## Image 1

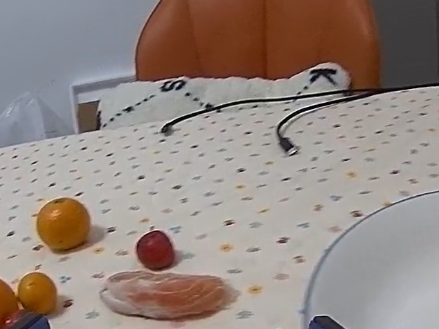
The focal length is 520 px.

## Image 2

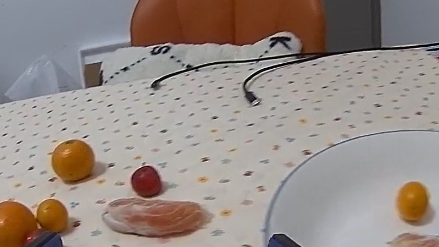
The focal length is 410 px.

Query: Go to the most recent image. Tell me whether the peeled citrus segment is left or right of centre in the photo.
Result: Left.
